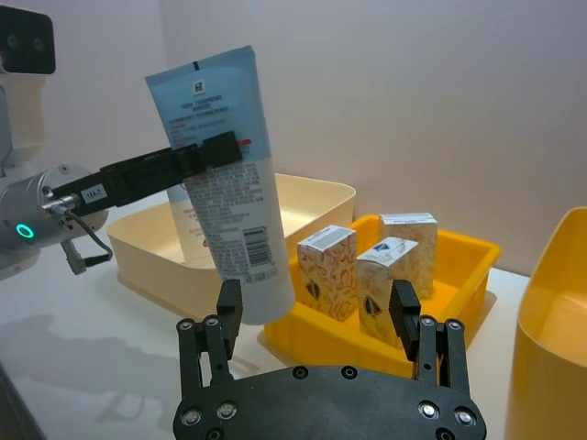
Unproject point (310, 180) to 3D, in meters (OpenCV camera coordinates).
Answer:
(0.028, -0.073, 0.666)

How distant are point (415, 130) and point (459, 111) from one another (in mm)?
65

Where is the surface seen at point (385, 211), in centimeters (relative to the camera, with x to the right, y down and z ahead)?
(15.1, -1.4, 60.2)

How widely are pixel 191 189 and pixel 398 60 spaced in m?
0.402

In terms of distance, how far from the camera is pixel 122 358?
0.373m

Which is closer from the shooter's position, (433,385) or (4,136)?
(433,385)

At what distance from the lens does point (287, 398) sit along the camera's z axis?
112 millimetres

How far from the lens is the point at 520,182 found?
460mm

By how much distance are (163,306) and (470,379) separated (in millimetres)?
347

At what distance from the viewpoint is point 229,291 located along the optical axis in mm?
160

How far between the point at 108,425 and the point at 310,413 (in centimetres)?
28.8

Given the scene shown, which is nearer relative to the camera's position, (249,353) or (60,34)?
(249,353)

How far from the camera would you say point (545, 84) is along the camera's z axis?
410mm

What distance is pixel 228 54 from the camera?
8.05 inches

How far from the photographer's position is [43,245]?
0.279m

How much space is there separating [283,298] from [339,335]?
0.062m

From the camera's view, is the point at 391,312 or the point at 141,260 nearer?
the point at 391,312

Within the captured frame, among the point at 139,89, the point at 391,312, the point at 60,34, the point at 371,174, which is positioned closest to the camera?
the point at 391,312

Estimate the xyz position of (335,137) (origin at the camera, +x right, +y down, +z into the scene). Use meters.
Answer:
(0.069, -0.140, 0.617)

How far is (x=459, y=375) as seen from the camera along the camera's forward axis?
0.416ft

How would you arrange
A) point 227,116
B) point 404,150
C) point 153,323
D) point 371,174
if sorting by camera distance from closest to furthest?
1. point 227,116
2. point 153,323
3. point 404,150
4. point 371,174

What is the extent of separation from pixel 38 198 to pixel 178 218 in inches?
9.38

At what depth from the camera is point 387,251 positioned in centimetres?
33.9
